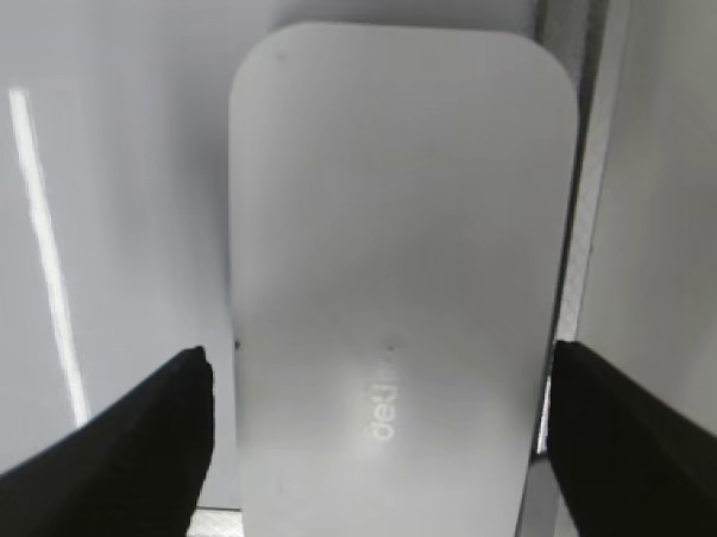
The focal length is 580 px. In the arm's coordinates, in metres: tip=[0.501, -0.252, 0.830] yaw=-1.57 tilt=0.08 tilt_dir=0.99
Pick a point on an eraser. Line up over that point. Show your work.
Eraser: pixel (398, 273)
Going straight down, the gripper lands at: (377, 385)
Error right in the image ≈ 0.004 m
Error up in the image ≈ 0.025 m
Image right, in the arm's axes = (cos(yaw), sin(yaw)) = (cos(-1.57), sin(-1.57)) = (0.001, -1.000)
Image up, in the arm's axes = (-sin(yaw), cos(yaw)) = (1.000, 0.001)
Move = error right × image right + error up × image up = 0.004 × (0.001, -1.000) + 0.025 × (1.000, 0.001) = (0.025, -0.004) m
Target = tip + move = (0.501, -0.252) + (0.025, -0.004) = (0.526, -0.256) m
Distance to move = √(0.025² + (-0.004)²) = 0.025 m
Lined up before the move (within 0.02 m)? 0.025 ≥ 0.02, so no
